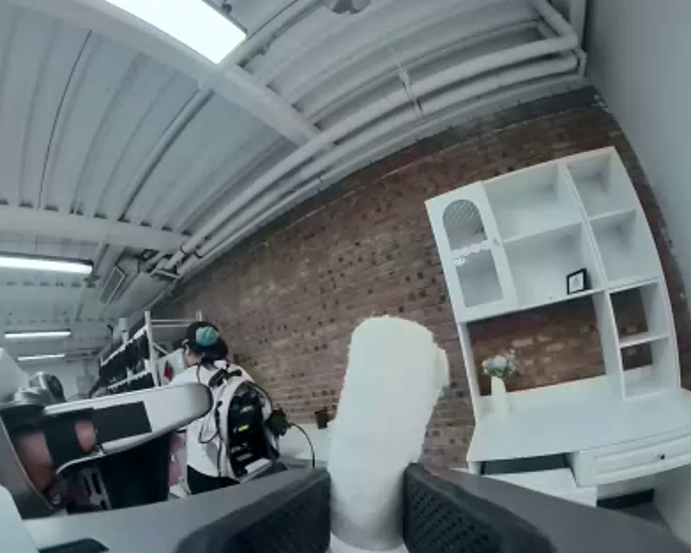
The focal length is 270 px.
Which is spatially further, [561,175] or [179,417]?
[561,175]

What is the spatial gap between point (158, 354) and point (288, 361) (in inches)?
54.47

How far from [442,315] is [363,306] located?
54.6 cm

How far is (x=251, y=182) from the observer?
7.917ft

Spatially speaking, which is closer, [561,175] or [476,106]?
[561,175]

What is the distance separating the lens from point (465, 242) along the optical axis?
4.028ft

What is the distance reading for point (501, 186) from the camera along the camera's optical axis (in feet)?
4.009

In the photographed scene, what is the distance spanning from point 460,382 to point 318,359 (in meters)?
1.039

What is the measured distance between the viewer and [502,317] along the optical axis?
1314 mm

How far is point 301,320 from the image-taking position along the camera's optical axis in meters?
2.071

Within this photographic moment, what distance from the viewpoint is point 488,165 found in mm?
1498

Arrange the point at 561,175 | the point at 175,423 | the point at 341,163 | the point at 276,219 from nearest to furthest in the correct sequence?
the point at 175,423 < the point at 561,175 < the point at 341,163 < the point at 276,219

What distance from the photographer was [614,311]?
0.953 m

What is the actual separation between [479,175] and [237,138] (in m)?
1.697

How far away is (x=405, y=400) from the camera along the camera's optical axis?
0.307 feet

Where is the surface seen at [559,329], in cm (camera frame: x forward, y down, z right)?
(113.8, 23.8, 113.2)

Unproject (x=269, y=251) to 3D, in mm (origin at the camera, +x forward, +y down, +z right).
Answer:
(2377, -228, -671)

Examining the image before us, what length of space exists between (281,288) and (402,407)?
2211 millimetres

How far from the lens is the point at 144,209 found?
90.89 inches

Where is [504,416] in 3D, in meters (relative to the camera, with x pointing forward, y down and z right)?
(1.034, 0.655, 0.773)

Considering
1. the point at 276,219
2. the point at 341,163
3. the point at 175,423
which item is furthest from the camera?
the point at 276,219

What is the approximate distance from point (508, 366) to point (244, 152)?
2.332 m

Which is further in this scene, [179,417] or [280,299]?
[280,299]
